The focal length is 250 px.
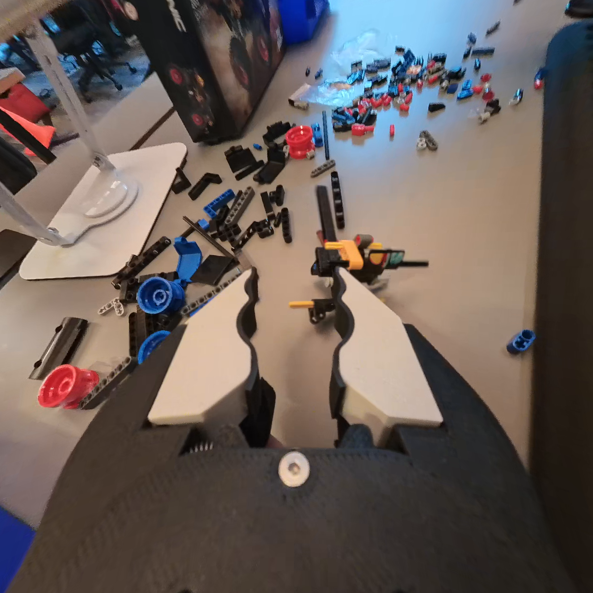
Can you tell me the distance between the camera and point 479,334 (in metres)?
0.161

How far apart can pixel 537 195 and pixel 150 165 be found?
0.435 meters

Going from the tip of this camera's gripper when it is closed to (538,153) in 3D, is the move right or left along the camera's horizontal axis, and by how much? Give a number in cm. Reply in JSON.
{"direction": "right", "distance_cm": 21.2}

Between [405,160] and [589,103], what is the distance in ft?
0.469

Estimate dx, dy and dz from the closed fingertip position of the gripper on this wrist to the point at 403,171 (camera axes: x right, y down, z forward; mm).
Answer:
(104, -106, 91)

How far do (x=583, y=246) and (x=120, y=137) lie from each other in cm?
59.2

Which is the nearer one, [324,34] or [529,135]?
[529,135]

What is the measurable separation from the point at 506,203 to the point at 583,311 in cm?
10.5

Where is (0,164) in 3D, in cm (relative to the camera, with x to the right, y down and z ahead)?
(-108.6, -48.5, 91.1)

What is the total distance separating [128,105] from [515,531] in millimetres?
704

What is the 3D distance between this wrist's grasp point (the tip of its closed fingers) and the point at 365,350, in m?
0.081

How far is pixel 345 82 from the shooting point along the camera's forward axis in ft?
1.128

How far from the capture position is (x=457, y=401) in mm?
66

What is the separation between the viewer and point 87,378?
0.197 meters

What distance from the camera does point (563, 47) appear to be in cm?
25.6

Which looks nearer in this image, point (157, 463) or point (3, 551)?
point (157, 463)

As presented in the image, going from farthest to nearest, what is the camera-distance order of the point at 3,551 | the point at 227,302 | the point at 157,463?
1. the point at 3,551
2. the point at 227,302
3. the point at 157,463

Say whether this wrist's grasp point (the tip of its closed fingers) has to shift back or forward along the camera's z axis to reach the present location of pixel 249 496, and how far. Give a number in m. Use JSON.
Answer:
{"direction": "back", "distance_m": 0.106}

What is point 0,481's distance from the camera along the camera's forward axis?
18.2 cm

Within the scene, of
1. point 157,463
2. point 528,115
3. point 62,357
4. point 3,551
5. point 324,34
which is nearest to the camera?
point 157,463

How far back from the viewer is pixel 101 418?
6.2 centimetres

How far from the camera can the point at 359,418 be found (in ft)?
0.223

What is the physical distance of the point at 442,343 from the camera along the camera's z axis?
0.534 feet

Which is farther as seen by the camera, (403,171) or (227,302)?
(403,171)

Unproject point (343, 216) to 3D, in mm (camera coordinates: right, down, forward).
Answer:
(42, -71, 222)

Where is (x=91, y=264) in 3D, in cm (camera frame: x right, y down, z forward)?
(-22.4, -3.5, 27.2)

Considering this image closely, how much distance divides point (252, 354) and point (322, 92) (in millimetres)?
403
